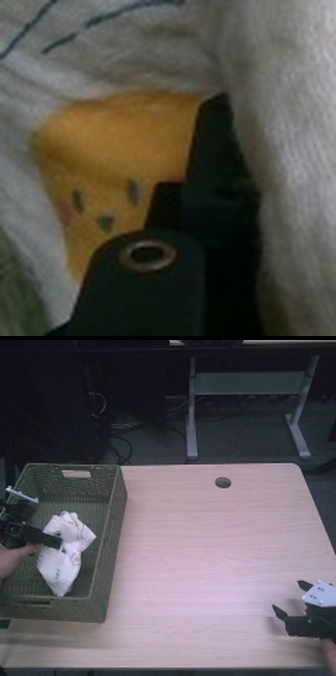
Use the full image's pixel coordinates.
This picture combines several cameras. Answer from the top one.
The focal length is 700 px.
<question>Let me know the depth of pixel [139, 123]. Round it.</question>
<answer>10 cm</answer>
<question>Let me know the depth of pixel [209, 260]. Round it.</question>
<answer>8 cm</answer>
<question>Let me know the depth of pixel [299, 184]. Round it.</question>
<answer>7 cm</answer>
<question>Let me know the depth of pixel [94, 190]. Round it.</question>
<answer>11 cm</answer>
